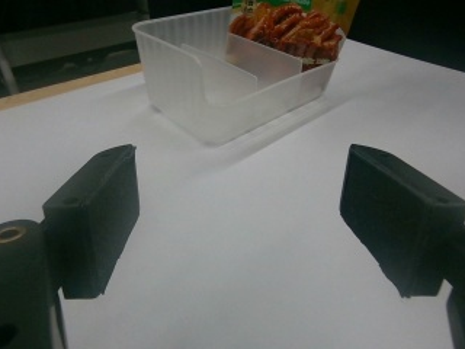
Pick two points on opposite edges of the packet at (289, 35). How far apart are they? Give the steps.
True size ≈ 13.1 cm
Edge pixels: (240, 35), (343, 35)
Size in the image = 343 - 240 = 103 px
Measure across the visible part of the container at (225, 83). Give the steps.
True size ≈ 17.5 cm
Edge pixels: (147, 90), (294, 57)
Size in the image = √((294 - 147)² + (90 - 57)²) = 151 px
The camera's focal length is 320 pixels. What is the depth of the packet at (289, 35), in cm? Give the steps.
Distance = focal length · true size / size in the image = 320 · 13.1 / 103 = 40.7 cm
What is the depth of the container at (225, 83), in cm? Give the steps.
Distance = focal length · true size / size in the image = 320 · 17.5 / 151 = 37.1 cm
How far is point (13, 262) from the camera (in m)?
0.061
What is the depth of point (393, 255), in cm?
8.6
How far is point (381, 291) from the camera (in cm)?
21.0
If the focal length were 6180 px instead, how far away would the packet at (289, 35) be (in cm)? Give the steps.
Distance = focal length · true size / size in the image = 6180 · 13.1 / 103 = 786.0 cm
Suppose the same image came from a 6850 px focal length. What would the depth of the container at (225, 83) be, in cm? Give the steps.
Distance = focal length · true size / size in the image = 6850 · 17.5 / 151 = 793.9 cm
